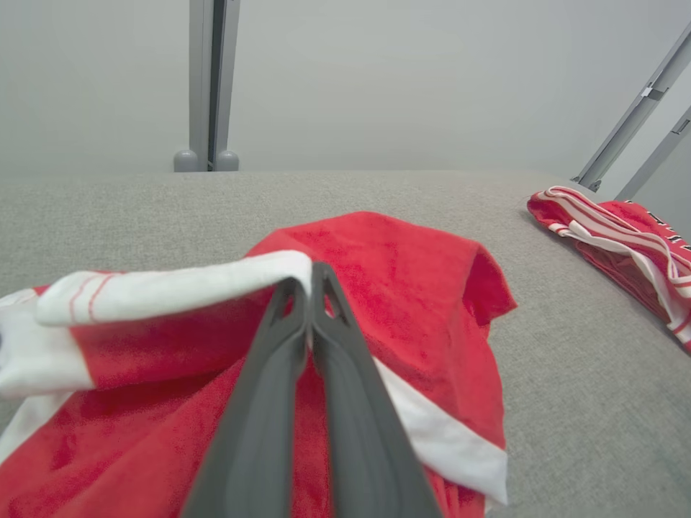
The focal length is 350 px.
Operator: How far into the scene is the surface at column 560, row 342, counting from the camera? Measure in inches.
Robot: Estimated at 9.7 inches.
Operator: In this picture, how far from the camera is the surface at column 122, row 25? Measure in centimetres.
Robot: 41.5 centimetres, roughly.
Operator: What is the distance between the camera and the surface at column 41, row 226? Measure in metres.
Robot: Estimated at 0.208 metres.
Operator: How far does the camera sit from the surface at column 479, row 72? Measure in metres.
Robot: It's roughly 0.694 metres from the lens.
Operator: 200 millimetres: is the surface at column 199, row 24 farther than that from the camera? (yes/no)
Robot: yes
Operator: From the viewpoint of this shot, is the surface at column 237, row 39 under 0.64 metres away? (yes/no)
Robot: yes
